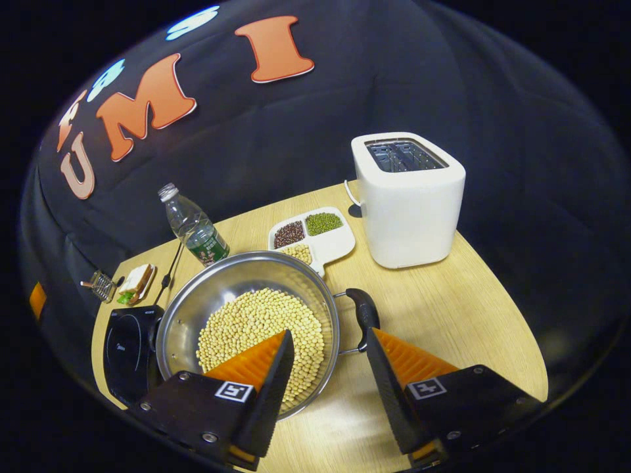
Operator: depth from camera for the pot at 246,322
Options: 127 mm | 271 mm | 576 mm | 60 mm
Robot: 271 mm
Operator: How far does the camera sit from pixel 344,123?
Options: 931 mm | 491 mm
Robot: 491 mm
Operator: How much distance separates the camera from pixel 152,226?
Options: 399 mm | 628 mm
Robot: 628 mm
